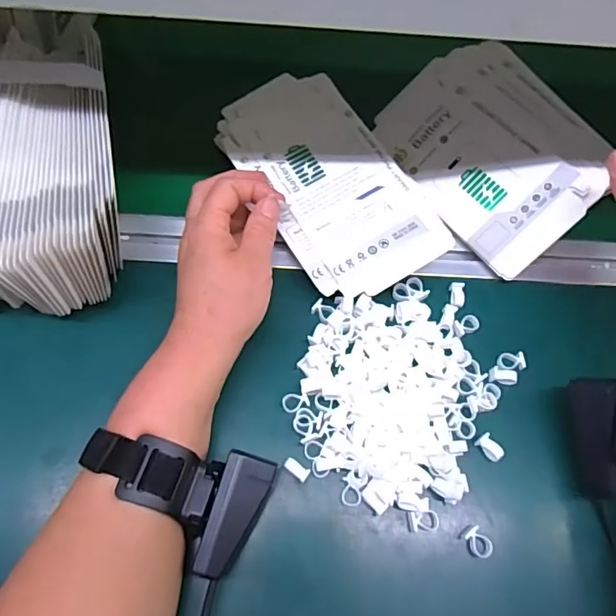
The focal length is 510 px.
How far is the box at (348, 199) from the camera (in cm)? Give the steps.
Opposite edges: (262, 85), (398, 281)
Actual size ~ 18.6 cm
Size in the image = sqrt((398 - 262)**2 + (281 - 85)**2) = 239 px
Distance = focal length * actual size / size in the image = 510 * 18.6 / 239 = 39.7 cm
